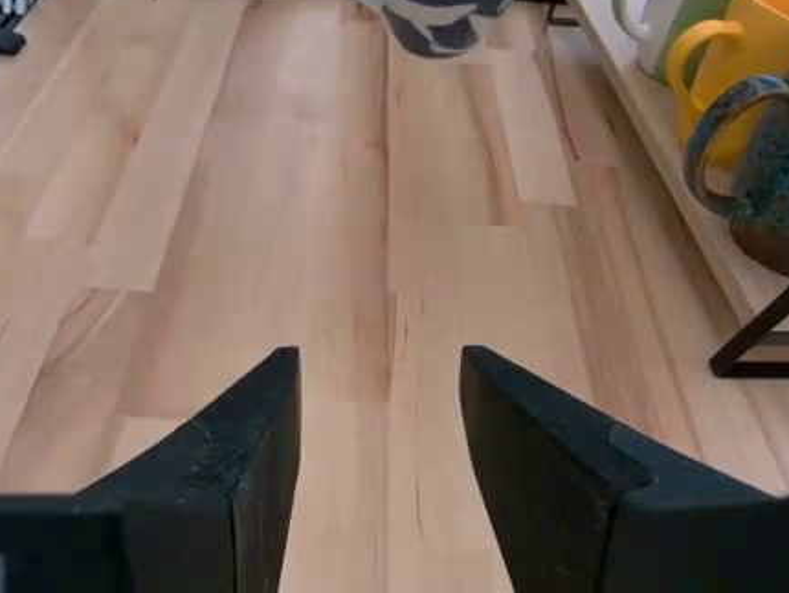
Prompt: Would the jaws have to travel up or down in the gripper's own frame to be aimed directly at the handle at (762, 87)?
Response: Up

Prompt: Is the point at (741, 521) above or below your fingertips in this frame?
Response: Below

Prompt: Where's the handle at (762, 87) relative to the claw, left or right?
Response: Right

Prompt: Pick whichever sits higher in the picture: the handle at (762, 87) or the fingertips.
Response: The handle at (762, 87)

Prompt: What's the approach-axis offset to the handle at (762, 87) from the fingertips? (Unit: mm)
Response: About 178 mm

